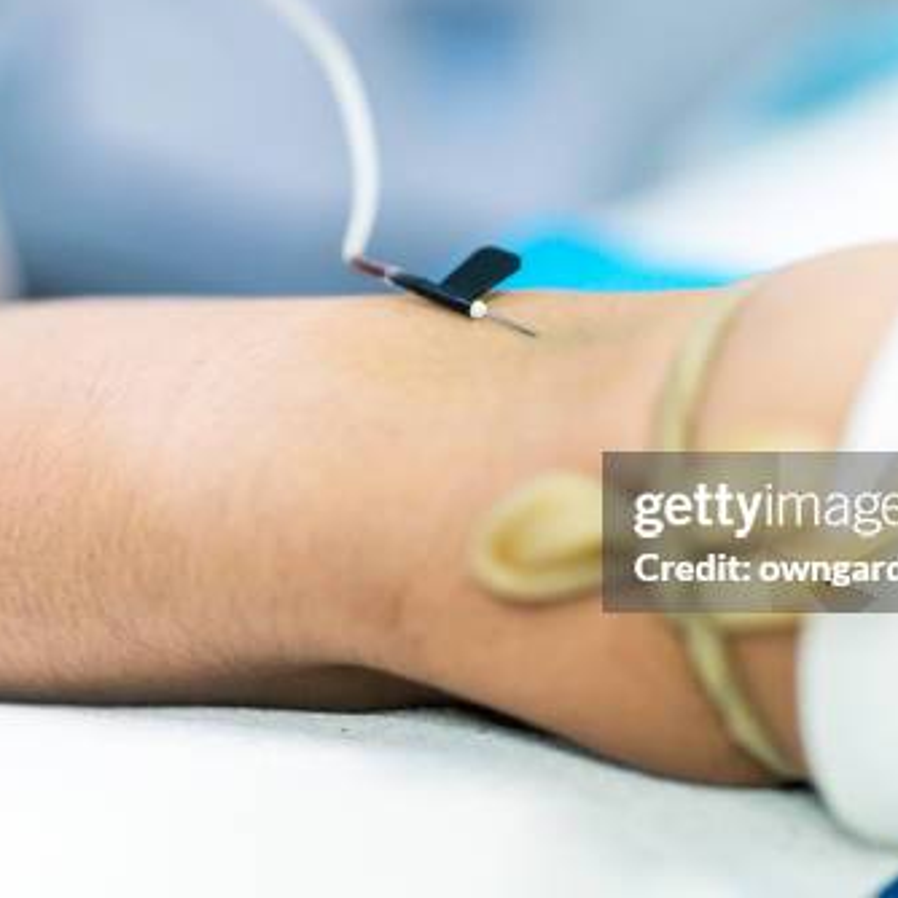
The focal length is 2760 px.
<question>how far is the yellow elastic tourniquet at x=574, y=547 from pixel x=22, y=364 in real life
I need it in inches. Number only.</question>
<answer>6.0</answer>
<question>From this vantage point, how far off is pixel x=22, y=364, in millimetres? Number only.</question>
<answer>610</answer>
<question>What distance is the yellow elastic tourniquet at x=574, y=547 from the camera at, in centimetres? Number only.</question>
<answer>52.2</answer>
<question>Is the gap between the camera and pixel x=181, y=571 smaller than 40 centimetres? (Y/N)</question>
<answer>N.</answer>
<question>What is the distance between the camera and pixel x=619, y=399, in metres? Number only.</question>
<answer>0.530</answer>
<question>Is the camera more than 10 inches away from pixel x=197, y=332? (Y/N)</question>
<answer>Y.</answer>
